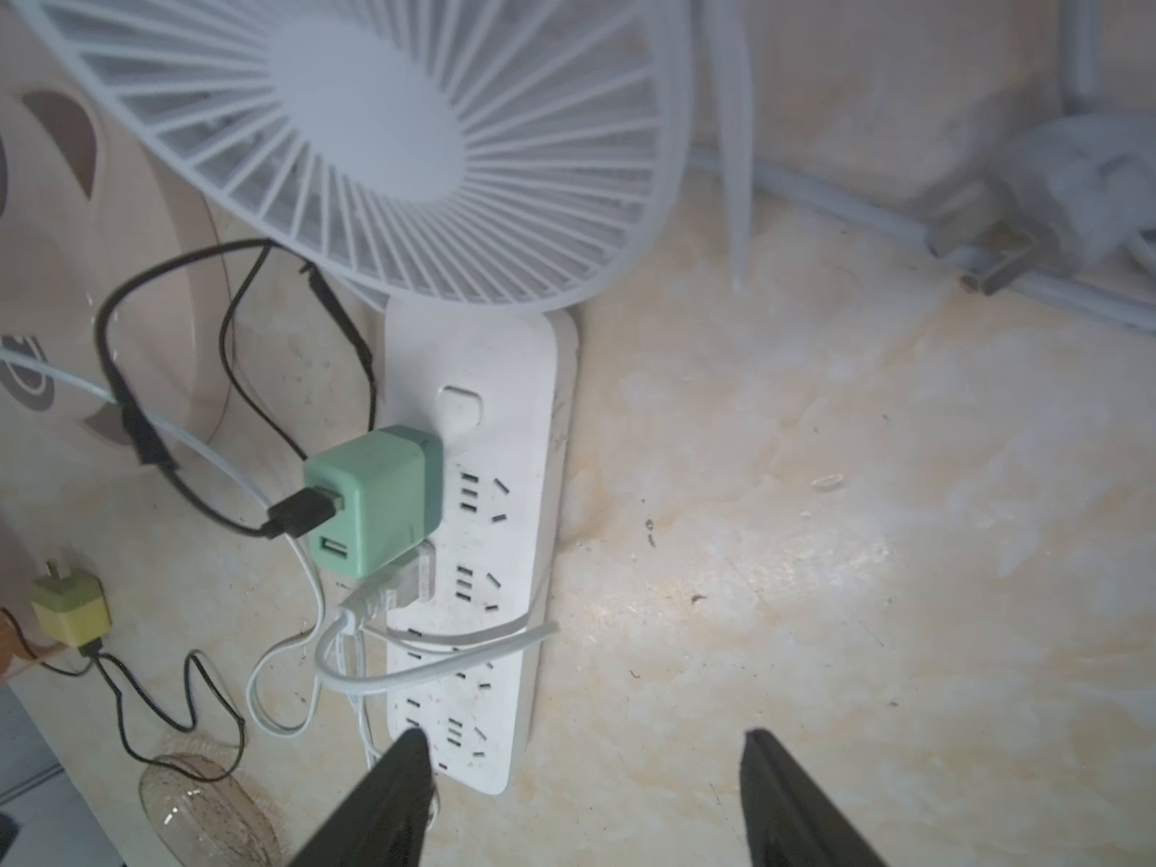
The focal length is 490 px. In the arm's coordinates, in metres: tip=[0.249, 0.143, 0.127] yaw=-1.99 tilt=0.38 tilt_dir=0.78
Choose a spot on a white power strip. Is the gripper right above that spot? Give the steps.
White power strip: at (477, 371)
Spot straight below the gripper: (690, 496)
Error right in the picture ≈ -0.075 m
Error up in the picture ≈ 0.046 m
Picture right, in the arm's axes = (cos(yaw), sin(yaw)) = (cos(-1.99), sin(-1.99)) = (-0.407, -0.913)
Picture up, in the arm's axes = (-sin(yaw), cos(yaw)) = (0.913, -0.407)
Move = error right × picture right + error up × picture up = -0.075 × (-0.407, -0.913) + 0.046 × (0.913, -0.407) = (0.073, 0.050) m
Target = tip + move = (0.249, 0.143) + (0.073, 0.050) = (0.322, 0.193) m
Length of the move = √(0.073² + 0.050²) = 0.088 m
Lined up (within 0.02 m)? 0.088 ≥ 0.02, so no
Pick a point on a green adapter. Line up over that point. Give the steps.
Green adapter: at (381, 474)
Spot straight below the gripper: (690, 496)
Error right in the picture ≈ -0.093 m
Error up in the picture ≈ 0.019 m
Picture right, in the arm's axes = (cos(yaw), sin(yaw)) = (cos(-1.99), sin(-1.99)) = (-0.407, -0.913)
Picture up, in the arm's axes = (-sin(yaw), cos(yaw)) = (0.913, -0.407)
Move = error right × picture right + error up × picture up = -0.093 × (-0.407, -0.913) + 0.019 × (0.913, -0.407) = (0.055, 0.077) m
Target = tip + move = (0.249, 0.143) + (0.055, 0.077) = (0.304, 0.220) m
Length of the move = √(0.055² + 0.077²) = 0.095 m
Lined up before the move (within 0.02 m)? 0.095 ≥ 0.02, so no
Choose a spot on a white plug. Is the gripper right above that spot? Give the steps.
White plug: at (1094, 178)
Spot straight below the gripper: (690, 496)
Error right in the picture ≈ 0.089 m
Error up in the picture ≈ 0.099 m
Picture right, in the arm's axes = (cos(yaw), sin(yaw)) = (cos(-1.99), sin(-1.99)) = (-0.407, -0.913)
Picture up, in the arm's axes = (-sin(yaw), cos(yaw)) = (0.913, -0.407)
Move = error right × picture right + error up × picture up = 0.089 × (-0.407, -0.913) + 0.099 × (0.913, -0.407) = (0.054, -0.122) m
Target = tip + move = (0.249, 0.143) + (0.054, -0.122) = (0.303, 0.021) m
Length of the move = √(0.054² + (-0.122)²) = 0.133 m
Lined up (within 0.02 m)? 0.133 ≥ 0.02, so no
